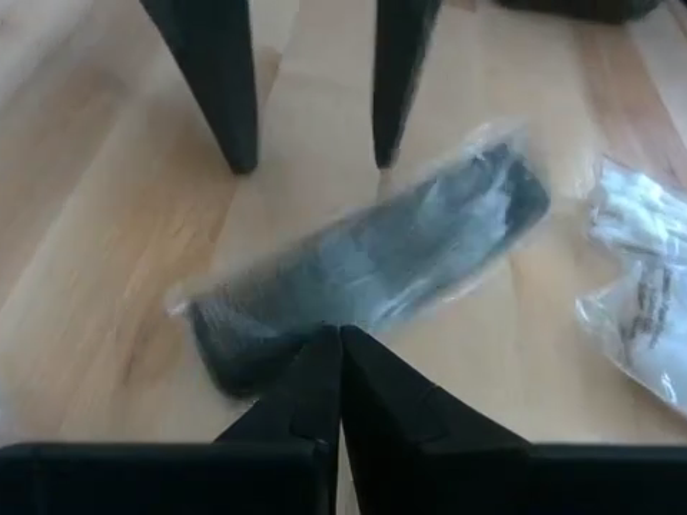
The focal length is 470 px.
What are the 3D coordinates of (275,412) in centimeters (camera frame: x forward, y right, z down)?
(6.3, -0.9, 2.1)

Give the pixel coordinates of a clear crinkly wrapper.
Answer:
[378, 265]

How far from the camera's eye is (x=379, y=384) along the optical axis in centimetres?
7.5

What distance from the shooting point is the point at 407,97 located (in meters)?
0.120

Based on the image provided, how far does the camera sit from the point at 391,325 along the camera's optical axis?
124 mm

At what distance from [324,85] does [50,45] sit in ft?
0.324

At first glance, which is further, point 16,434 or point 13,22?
point 13,22

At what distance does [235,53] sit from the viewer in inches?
5.15

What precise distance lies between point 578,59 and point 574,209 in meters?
0.109

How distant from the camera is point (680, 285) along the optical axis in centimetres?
12.7

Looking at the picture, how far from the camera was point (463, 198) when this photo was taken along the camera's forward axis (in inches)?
5.91

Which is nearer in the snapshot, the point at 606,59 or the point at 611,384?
the point at 611,384

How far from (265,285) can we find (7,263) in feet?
0.210

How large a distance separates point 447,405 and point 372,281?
60 millimetres

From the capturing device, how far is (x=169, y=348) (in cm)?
10.6

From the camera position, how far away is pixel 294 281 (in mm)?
120

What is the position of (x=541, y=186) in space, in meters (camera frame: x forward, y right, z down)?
(0.161, 0.066, -0.024)

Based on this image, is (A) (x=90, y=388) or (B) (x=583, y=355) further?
(B) (x=583, y=355)
